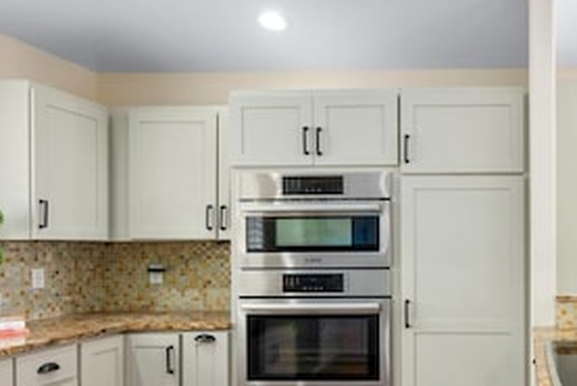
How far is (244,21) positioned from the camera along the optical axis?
3.62 meters

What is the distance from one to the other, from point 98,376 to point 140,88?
1.85m

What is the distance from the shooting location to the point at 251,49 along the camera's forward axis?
3.95m

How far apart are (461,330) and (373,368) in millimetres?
475

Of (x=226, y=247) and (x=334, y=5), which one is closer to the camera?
(x=334, y=5)

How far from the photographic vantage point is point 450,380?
3.21 metres

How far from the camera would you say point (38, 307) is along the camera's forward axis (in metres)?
3.91

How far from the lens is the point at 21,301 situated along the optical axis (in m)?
3.80

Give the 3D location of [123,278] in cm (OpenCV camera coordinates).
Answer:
(-94, 52, 430)

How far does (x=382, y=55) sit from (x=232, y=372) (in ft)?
6.20

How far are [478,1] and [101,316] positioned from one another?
2.62 m

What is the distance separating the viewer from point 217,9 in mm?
3520

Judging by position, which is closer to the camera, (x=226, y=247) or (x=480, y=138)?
(x=480, y=138)

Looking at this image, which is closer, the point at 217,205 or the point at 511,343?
the point at 511,343

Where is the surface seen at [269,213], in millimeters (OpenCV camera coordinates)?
(-78, 112, 3520)

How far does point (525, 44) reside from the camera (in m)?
3.58

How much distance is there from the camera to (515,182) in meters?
3.19

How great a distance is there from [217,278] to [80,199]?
2.79 ft

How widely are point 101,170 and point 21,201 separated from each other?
475mm

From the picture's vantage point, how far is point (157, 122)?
3.91 metres

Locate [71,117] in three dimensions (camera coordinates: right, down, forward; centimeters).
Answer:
(-104, -35, 378)
